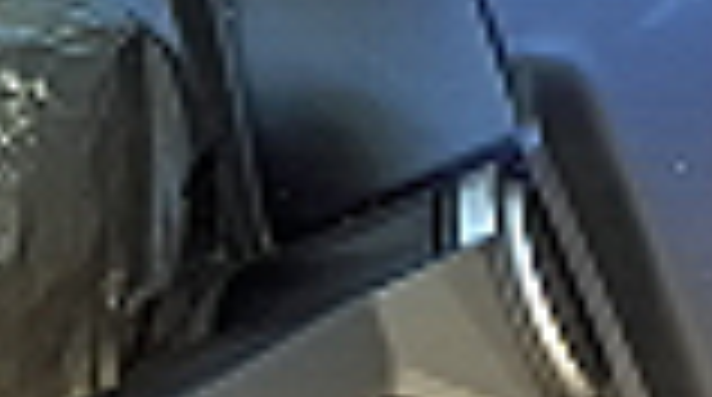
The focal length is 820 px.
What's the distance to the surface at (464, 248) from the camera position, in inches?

Approx. 13.0 inches

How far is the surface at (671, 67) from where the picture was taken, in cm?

Approx. 37.9 centimeters

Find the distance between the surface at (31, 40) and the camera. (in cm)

Approx. 34.9 centimeters

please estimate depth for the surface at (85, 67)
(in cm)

Approx. 35.6 centimeters

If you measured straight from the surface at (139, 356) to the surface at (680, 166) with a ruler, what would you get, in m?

Approx. 0.254 meters

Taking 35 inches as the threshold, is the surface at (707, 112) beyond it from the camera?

No

